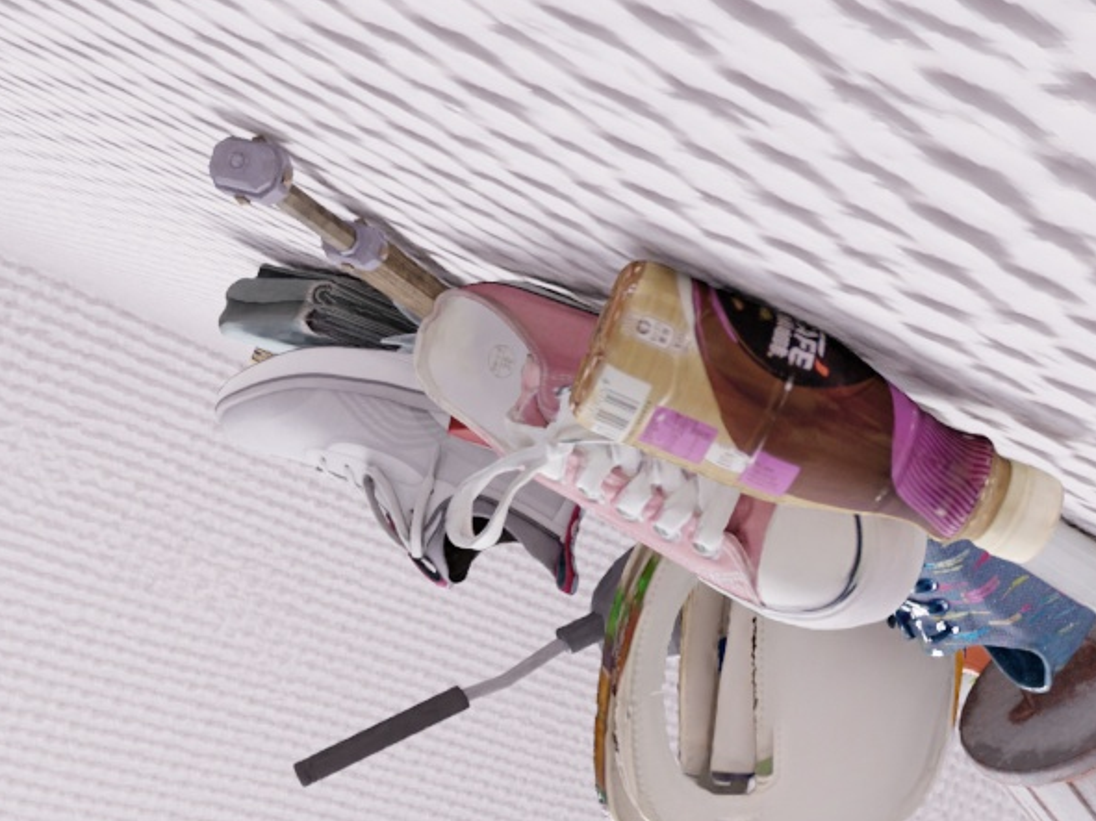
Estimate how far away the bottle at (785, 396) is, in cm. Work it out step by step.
Opposite edges: (594, 333), (1061, 520)
Real span parallel to the image plane ≈ 16.9 cm
Span in pixels = √((1061 − 594)² + (520 − 333)²) = 503 px
Focal length ≈ 1700 px
Depth = focal length × real span / span in pixels = 1700 × 16.9 / 503 = 57.1 cm
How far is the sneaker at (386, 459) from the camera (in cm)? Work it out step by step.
Opposite edges: (245, 368), (573, 592)
Real span parallel to the image plane ≈ 23.0 cm
Span in pixels = √((573 − 245)² + (592 − 368)²) = 397 px
Depth = focal length × real span / span in pixels = 1700 × 23.0 / 397 = 98.5 cm
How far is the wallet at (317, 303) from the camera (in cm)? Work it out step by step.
Opposite edges: (217, 323), (416, 324)
Real span parallel to the image plane ≈ 12.1 cm
Span in pixels = √((416 − 217)² + (324 − 323)²) = 199 px
Depth = focal length × real span / span in pixels = 1700 × 12.1 / 199 = 103.4 cm
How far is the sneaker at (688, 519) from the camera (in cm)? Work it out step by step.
Opposite edges: (433, 310), (892, 613)
Real span parallel to the image plane ≈ 21.0 cm
Span in pixels = √((892 − 433)² + (613 − 310)²) = 550 px
Depth = focal length × real span / span in pixels = 1700 × 21.0 / 550 = 64.9 cm
